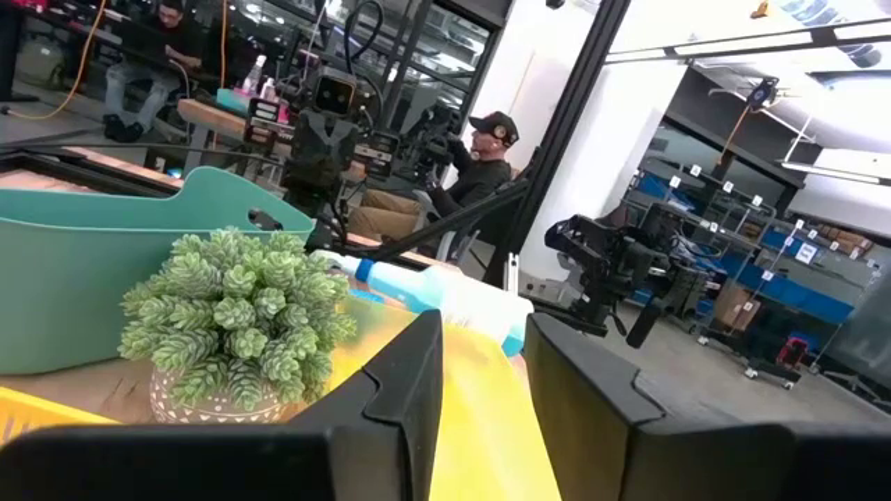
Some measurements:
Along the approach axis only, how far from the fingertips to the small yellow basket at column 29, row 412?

About 93 mm.

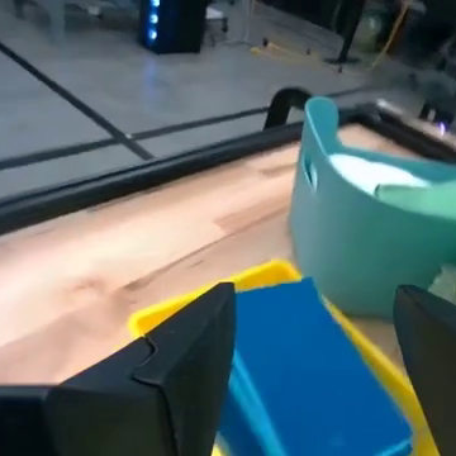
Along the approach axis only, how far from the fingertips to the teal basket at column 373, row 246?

About 162 mm.

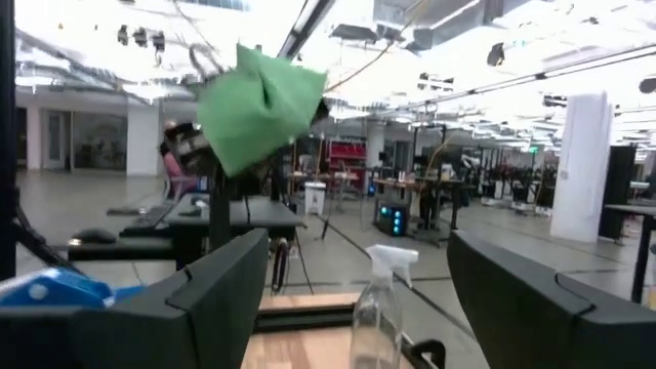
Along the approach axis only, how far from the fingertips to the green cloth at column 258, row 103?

About 209 mm.

